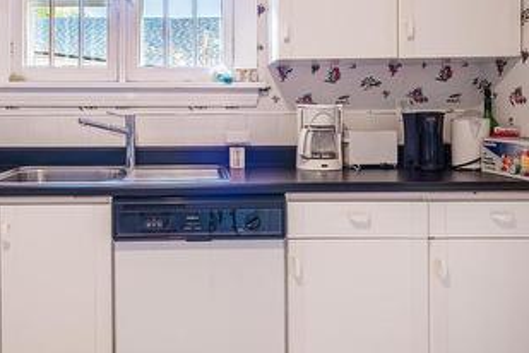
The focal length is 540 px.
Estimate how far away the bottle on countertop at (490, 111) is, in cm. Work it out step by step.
Opposite edges: (486, 84), (493, 131)
Real size ≈ 20.5 cm
Size in pixels = √((493 − 486)² + (131 − 84)²) = 48 px
Depth = focal length × real size / size in pixels = 540 × 20.5 / 48 = 230.6 cm
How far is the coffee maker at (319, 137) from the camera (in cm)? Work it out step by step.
Opposite edges: (319, 104), (319, 171)
Real size ≈ 27.4 cm
Size in pixels = 171 − 104 = 67 px
Depth = focal length × real size / size in pixels = 540 × 27.4 / 67 = 220.8 cm
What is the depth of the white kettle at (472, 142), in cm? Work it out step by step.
Opposite edges: (470, 116), (470, 169)
Real size ≈ 21.9 cm
Size in pixels = 169 − 116 = 53 px
Depth = focal length × real size / size in pixels = 540 × 21.9 / 53 = 223.1 cm
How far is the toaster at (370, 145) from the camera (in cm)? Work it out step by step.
Opposite edges: (343, 148), (398, 148)
Real size ≈ 22.9 cm
Size in pixels = 398 − 343 = 55 px
Depth = focal length × real size / size in pixels = 540 × 22.9 / 55 = 224.8 cm
